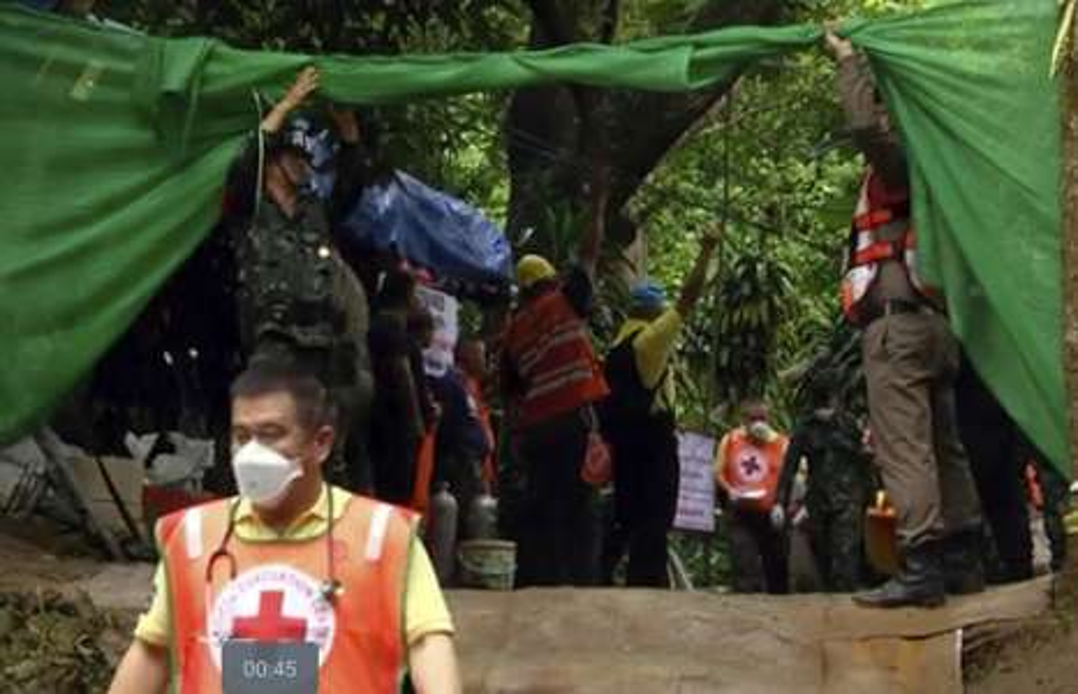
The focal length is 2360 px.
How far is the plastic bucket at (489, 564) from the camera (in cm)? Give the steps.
Edge pixels: (456, 565), (516, 565)
Actual span: about 26.3 cm
Span in pixels = 516 - 456 = 60 px
Depth = focal length * actual span / span in pixels = 2360 * 26.3 / 60 = 1034.5 cm
